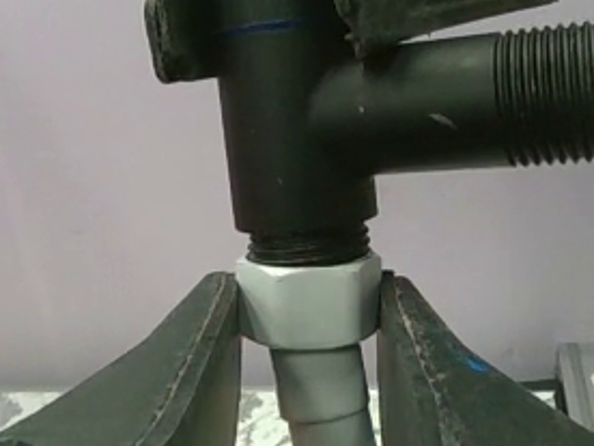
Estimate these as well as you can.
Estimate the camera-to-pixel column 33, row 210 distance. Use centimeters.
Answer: 80.6
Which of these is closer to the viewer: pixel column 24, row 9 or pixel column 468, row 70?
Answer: pixel column 468, row 70
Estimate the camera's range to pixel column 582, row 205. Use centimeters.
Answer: 72.0
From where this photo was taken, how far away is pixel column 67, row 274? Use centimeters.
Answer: 83.4
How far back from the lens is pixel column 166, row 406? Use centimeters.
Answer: 8.7
